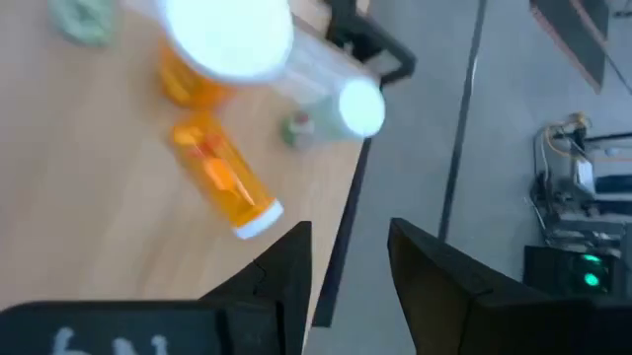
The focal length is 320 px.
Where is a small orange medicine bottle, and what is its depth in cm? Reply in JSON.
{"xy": [211, 159], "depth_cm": 15.7}
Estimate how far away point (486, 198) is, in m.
1.966
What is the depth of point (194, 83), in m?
0.133
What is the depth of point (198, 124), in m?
0.157
